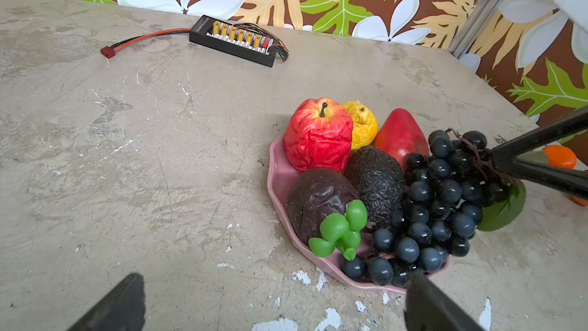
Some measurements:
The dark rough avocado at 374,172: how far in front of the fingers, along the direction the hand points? 15.0 cm.
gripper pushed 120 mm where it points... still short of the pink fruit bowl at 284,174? Yes.
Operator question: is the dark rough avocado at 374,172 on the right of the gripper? Yes.
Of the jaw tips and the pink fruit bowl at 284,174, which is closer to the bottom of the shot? The jaw tips.
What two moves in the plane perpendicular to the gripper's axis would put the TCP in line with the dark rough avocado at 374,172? Right: 9.0 cm and down: 6.0 cm.
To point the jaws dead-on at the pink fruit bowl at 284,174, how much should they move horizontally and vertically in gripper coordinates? Right: 0.9 cm and down: 8.1 cm.
